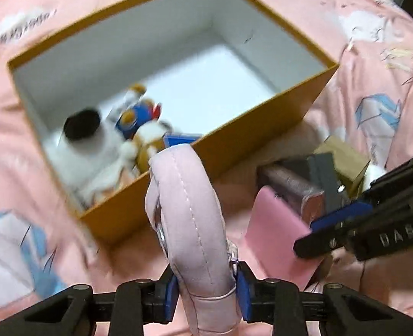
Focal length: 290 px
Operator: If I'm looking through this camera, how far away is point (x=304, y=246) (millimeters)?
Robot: 199mm
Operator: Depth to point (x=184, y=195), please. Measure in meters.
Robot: 0.120m
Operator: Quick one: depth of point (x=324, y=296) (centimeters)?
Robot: 8.5cm
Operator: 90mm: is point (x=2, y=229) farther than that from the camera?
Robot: yes
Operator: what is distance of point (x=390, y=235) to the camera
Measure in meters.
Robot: 0.126m
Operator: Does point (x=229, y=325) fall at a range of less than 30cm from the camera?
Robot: yes
